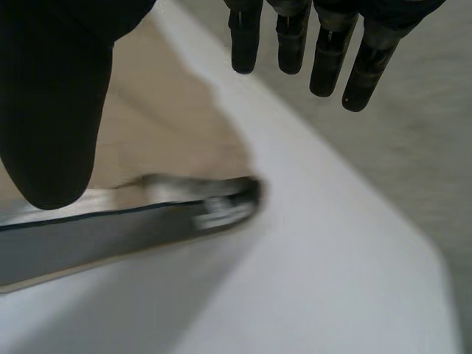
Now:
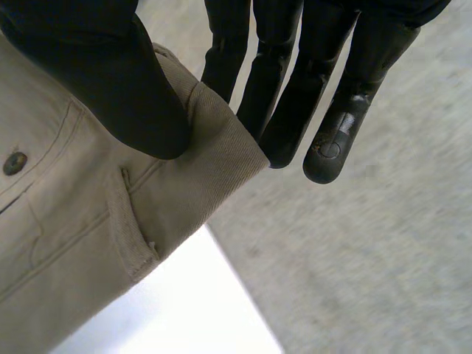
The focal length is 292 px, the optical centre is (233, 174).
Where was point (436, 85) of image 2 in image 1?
out of view
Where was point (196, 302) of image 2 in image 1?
[281, 142]
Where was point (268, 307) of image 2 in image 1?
[349, 150]
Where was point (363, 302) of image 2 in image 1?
[454, 112]
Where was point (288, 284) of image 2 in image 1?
[367, 120]
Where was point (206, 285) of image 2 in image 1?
[285, 132]
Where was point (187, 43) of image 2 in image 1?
out of view
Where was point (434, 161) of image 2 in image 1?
out of view
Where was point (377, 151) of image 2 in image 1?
out of view
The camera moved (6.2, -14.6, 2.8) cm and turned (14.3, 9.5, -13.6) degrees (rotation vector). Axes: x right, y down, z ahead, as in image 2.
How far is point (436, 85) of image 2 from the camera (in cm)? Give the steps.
Same point in image 1: out of view, so can't triangulate
Estimated depth ≈ 56.0 cm
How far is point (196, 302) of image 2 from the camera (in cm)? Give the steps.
Same point in image 1: (281, 142)
Lens distortion: small
Corrected for the turn = (281, 142) rotated by (-14.3, -9.5, 13.6) degrees = (230, 221)
Shift in y = 221 - 302 = -81 px
Pixels from centre = 221 - 174 = 47 px
Depth = (focal length * move down - pixels from centre * move ahead) / shift = (292 * (-14.6) - 47 * 2.8) / (-81) = (-4263.2 - 131.6) / (-81) = -4394.8 / (-81) = 54.3 cm
